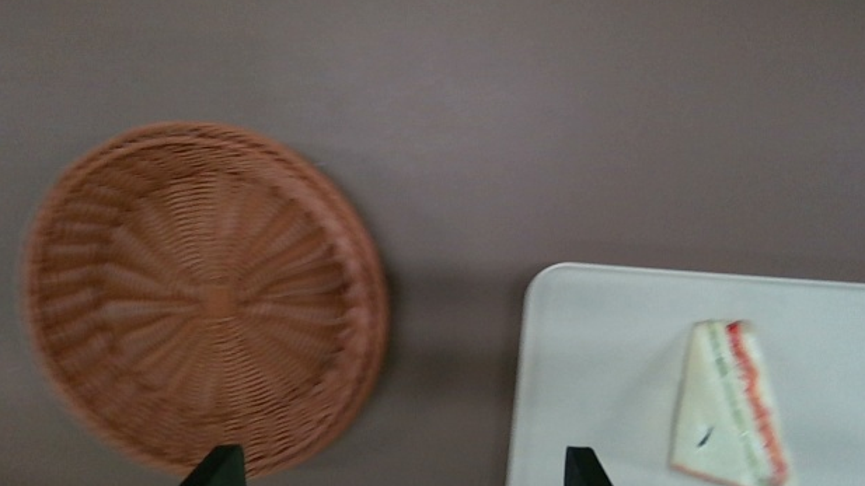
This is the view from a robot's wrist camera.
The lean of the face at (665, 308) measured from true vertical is 89°.
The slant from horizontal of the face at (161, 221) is 0°.
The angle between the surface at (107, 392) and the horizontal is 57°.
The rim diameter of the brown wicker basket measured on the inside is 27 centimetres.
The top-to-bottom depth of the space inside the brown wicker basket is 5 centimetres.
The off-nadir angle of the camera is 7°.
